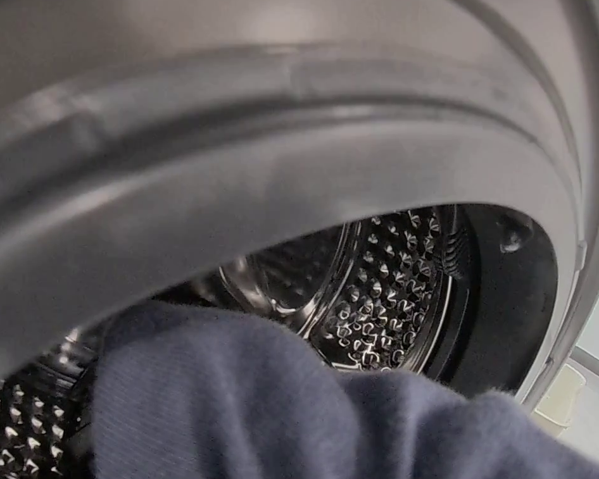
Which is nearest the camera out of the spot at x=28, y=379 and the spot at x=424, y=350? -> the spot at x=424, y=350
Length of the straight line joining the spot at x=267, y=274 and the spot at x=489, y=350? Give it in centimetres. -> 28.4 centimeters
Which is closer: the spot at x=290, y=292, the spot at x=489, y=350? -> the spot at x=489, y=350
Estimate the distance that separates the spot at x=28, y=379 and the spot at x=424, y=350. Give it in centimetres. -> 42.6 centimeters
Can you tell how far the spot at x=267, y=274 is from the camera? Give it in centimetres. -> 41.9 centimeters
